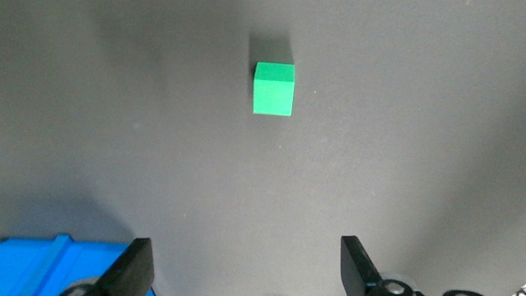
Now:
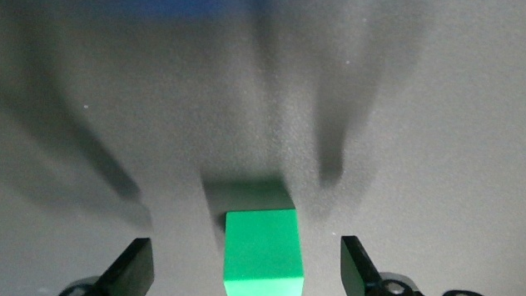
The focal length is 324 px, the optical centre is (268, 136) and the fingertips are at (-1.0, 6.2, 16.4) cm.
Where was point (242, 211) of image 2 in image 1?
[266, 62]
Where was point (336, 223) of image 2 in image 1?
[318, 79]
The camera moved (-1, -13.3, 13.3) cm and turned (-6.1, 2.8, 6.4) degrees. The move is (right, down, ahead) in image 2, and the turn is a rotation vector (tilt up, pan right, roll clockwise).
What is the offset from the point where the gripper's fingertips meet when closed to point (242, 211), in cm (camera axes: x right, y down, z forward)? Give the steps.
Match in image 1: (266, 62)
Lens distortion: small
Corrected for the turn = (266, 62) rotated by (6.1, -2.8, -6.4) degrees = (239, 26)
Parallax in y = 26 − 211 = -185 px
Pixels from centre = 26 − 136 = -110 px
Depth = (focal length × move down − pixels from centre × move ahead) ÷ parallax = (324 × (-13.3) − (-110) × 13.3) ÷ (-185) = (-4309.2 − (-1463)) ÷ (-185) = -2846.2 ÷ (-185) = 15.4 cm
Right of the camera = (x − centre x) × depth ÷ focal length = (242 − 268) × 15.4 ÷ 324 = -1.2 cm
Down from the camera = (y − centre y) × depth ÷ focal length = (211 − 136) × 15.4 ÷ 324 = 3.6 cm
From the fingertips = (right, down, depth) − fingertips = (-1.2, 3.6, 15.4) − (-1.0, 6.2, 16.4) = (-0.2, -2.6, -1.0) cm
Between the fingers? no
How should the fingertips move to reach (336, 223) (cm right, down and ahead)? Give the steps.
Match in image 1: (318, 79)
Lens distortion: small
Corrected for the turn = (318, 79) rotated by (6.1, -2.8, -6.4) degrees = (294, 39)
Parallax in y = 39 − 223 = -184 px
Pixels from centre = 39 − 136 = -97 px
Depth = (focal length × move down − pixels from centre × move ahead) ÷ parallax = (324 × (-13.3) − (-97) × 13.3) ÷ (-184) = (-4309.2 − (-1290.1)) ÷ (-184) = -3019.1 ÷ (-184) = 16.4 cm
Right of the camera = (x − centre x) × depth ÷ focal length = (336 − 268) × 16.4 ÷ 324 = 3.4 cm
Down from the camera = (y − centre y) × depth ÷ focal length = (223 − 136) × 16.4 ÷ 324 = 4.4 cm
From the fingertips = (right, down, depth) − fingertips = (3.4, 4.4, 16.4) − (-1.0, 6.2, 16.4) = (4.4, -1.8, 0.0) cm
Between the fingers? maybe
